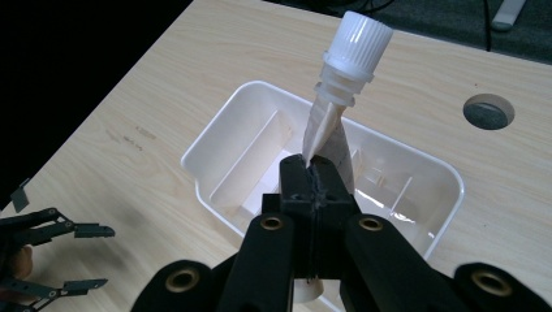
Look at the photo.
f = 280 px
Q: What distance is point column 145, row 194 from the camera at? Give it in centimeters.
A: 40.0
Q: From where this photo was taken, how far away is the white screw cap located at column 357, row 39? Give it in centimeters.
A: 8.5
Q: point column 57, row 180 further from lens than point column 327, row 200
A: Yes.
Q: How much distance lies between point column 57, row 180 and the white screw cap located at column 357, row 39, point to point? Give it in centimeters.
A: 54.1
